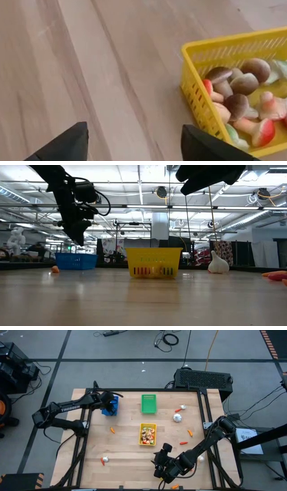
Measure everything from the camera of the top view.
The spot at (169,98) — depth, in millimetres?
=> 272
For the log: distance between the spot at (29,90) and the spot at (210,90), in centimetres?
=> 18.3
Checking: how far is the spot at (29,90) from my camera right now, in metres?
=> 0.247
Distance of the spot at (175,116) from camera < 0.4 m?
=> yes
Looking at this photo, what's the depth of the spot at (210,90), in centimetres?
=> 25.2
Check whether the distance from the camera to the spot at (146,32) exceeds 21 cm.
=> yes
